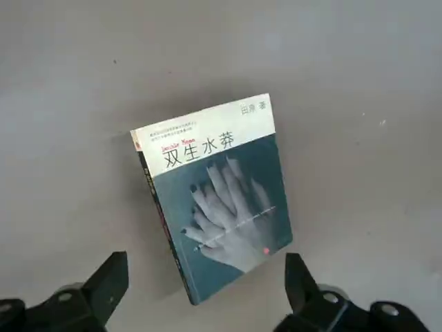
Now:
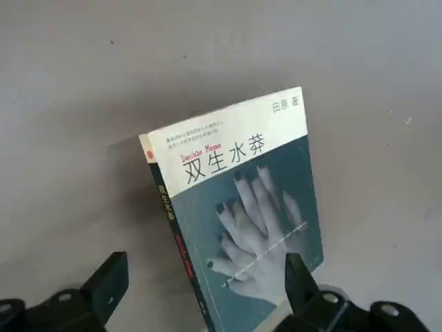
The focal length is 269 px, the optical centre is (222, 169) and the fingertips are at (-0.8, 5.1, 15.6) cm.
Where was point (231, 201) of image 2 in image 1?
[203, 184]
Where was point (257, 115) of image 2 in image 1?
[227, 117]
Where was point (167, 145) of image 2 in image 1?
[150, 139]
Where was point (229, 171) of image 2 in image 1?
[202, 160]
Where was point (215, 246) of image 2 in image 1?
[189, 218]
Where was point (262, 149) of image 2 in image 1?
[231, 143]
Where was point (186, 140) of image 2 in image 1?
[166, 135]
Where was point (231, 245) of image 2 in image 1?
[202, 218]
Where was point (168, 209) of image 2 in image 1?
[151, 186]
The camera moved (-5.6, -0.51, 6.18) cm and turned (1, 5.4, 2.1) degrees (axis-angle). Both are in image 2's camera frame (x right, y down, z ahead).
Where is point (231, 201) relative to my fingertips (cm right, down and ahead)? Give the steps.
Same point in image 1: (203, 184)
Lens distortion: small
Without the rotation = (203, 184) rotated by (-1, -5.4, -2.1) degrees = (178, 190)
Disparity in x = 178 − 231 = -53 px
Pixels from centre = 178 − 222 = -44 px
Depth = (focal length × move right − pixels from centre × move ahead) / disparity = (269 × (-5.6) − (-44) × 6.18) / (-53) = (-1506.4 − (-271.92)) / (-53) = -1234.48 / (-53) = 23.3 cm
Right of the camera = (x − centre x) × depth / focal length = (231 − 222) × 23.3 / 269 = 0.8 cm
Down from the camera = (y − centre y) × depth / focal length = (201 − 169) × 23.3 / 269 = 2.8 cm
Offset = (right, down, depth) − fingertips = (0.8, 2.8, 23.3) − (-0.8, 5.1, 15.6) = (1.6, -2.3, 7.7) cm
Would the fingertips close on that exact spot? no
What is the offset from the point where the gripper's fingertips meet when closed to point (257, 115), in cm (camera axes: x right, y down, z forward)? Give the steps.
Same point in image 1: (227, 117)
Lens distortion: small
Without the rotation = (227, 117) rotated by (-1, -5.4, -2.1) degrees = (200, 122)
Disparity in x = 200 − 257 = -57 px
Pixels from centre = 200 − 222 = -22 px
Depth = (focal length × move right − pixels from centre × move ahead) / disparity = (269 × (-5.6) − (-22) × 6.18) / (-57) = (-1506.4 − (-135.96)) / (-57) = -1370.44 / (-57) = 24.0 cm
Right of the camera = (x − centre x) × depth / focal length = (257 − 222) × 24.0 / 269 = 3.1 cm
Down from the camera = (y − centre y) × depth / focal length = (115 − 169) × 24.0 / 269 = -4.8 cm
Offset = (right, down, depth) − fingertips = (3.1, -4.8, 24.0) − (-0.8, 5.1, 15.6) = (3.9, -9.9, 8.4) cm
Would the fingertips close on that exact spot? no
